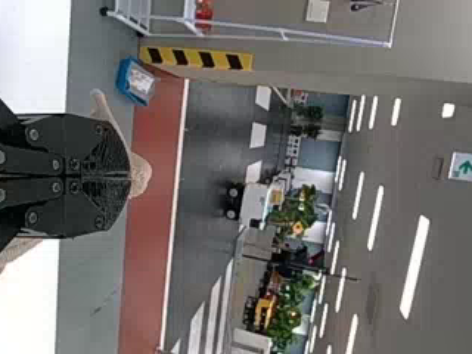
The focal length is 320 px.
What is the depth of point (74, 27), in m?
1.601
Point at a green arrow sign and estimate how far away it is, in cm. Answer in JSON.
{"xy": [465, 168], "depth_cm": 262.9}
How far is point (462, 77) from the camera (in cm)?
175.5
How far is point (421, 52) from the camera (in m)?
1.787
